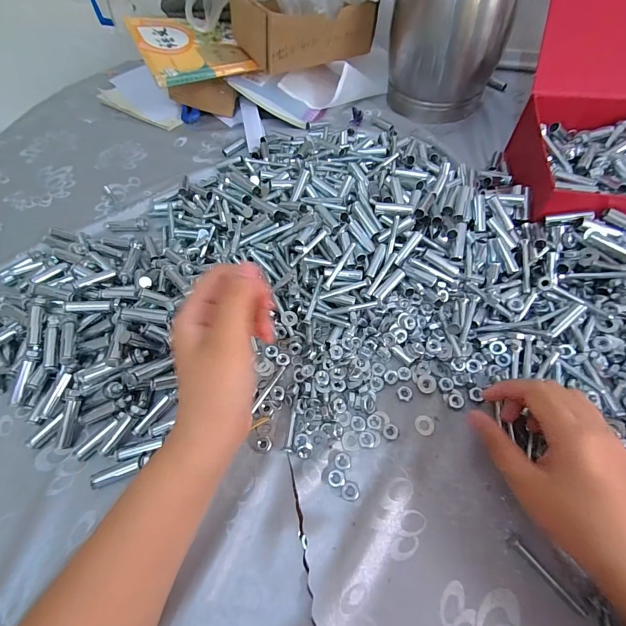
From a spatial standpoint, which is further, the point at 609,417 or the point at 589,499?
the point at 609,417

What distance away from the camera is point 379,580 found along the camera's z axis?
0.235 meters

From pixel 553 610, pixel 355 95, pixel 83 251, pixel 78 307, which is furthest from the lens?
pixel 355 95

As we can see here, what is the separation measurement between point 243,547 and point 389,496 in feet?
0.386

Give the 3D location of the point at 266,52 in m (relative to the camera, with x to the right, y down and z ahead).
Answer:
(-0.064, -0.359, 0.463)

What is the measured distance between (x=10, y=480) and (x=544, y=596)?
421 mm

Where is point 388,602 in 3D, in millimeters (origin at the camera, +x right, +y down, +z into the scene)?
(52, 201, 230)

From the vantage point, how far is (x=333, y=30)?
47.5 centimetres

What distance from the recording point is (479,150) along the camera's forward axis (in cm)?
47.6

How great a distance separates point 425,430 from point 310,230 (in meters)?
0.223

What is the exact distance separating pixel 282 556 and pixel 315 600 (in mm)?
35

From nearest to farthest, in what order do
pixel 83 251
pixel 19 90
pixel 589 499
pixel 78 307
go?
pixel 589 499 < pixel 78 307 < pixel 83 251 < pixel 19 90

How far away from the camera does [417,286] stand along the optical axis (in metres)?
0.338

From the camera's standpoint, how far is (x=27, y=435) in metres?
0.301

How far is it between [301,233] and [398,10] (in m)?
0.363

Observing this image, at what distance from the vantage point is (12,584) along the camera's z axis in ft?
0.806

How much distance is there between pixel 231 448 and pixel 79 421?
187 mm

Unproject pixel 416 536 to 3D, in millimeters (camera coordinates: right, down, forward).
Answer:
(77, 168, 249)

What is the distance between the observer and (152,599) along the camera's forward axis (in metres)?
0.206

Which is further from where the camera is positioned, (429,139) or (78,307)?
(429,139)

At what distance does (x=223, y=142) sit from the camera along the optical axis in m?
0.529

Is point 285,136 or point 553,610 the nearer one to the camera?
point 553,610

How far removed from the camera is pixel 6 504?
0.272 metres
